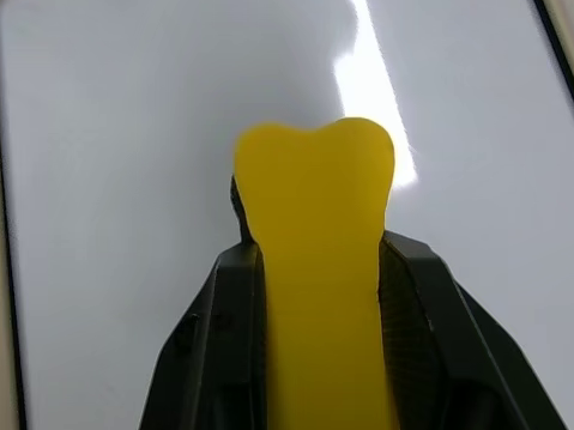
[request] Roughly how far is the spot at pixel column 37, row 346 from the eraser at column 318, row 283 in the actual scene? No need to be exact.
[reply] I get 11 cm.
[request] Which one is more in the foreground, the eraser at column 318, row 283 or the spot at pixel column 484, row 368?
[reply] The spot at pixel column 484, row 368 is closest.
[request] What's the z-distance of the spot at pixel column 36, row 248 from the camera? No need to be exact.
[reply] It's 16 cm away.
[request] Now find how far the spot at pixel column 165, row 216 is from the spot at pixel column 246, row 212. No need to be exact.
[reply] Best guess: 7 cm.
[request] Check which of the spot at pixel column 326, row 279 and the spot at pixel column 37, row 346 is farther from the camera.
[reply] The spot at pixel column 37, row 346 is deeper.
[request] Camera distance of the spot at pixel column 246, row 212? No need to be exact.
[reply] Maybe 9 cm.
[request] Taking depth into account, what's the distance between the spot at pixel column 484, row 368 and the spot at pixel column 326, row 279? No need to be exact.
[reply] 3 cm or so.
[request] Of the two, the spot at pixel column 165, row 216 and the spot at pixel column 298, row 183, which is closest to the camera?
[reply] It's the spot at pixel column 298, row 183.
